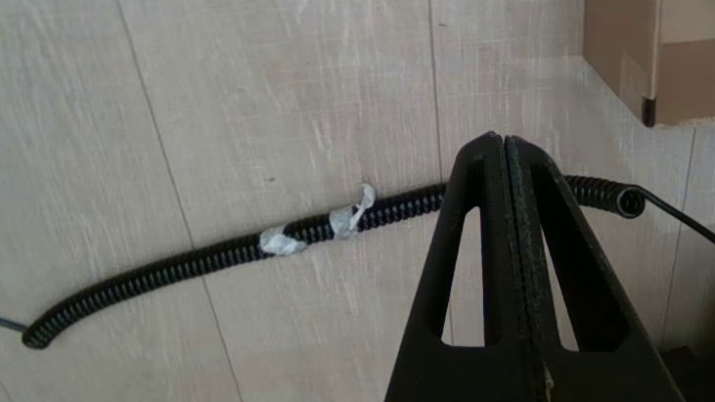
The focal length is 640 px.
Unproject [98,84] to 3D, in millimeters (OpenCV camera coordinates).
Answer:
(-183, -83, 479)

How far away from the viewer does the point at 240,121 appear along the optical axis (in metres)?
0.488

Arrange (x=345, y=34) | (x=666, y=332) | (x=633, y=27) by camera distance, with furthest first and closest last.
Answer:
(x=666, y=332), (x=345, y=34), (x=633, y=27)

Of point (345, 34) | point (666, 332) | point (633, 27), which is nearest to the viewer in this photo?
point (633, 27)

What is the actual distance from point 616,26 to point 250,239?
318mm

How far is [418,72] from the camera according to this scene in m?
0.462

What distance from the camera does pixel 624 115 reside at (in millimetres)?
469

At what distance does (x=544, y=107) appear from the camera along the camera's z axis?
0.468 m

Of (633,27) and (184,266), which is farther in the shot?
(184,266)

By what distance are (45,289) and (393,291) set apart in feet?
0.960

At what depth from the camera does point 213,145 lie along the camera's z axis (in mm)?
499

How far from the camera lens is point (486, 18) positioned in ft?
1.436

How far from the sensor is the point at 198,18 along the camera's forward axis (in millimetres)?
449

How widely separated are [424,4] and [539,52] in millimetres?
90

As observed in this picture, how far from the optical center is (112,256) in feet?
1.830

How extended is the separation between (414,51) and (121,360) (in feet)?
1.294

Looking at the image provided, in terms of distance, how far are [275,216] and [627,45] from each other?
30.3 cm

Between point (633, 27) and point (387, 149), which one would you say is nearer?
point (633, 27)

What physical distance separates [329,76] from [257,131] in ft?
0.230

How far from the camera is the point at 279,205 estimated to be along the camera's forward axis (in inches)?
20.64

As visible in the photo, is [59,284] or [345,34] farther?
[59,284]

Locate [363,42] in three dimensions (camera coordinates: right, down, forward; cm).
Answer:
(0.4, -11.2, 45.2)

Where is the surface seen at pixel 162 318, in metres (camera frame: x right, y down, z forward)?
(-0.169, 0.102, 0.591)
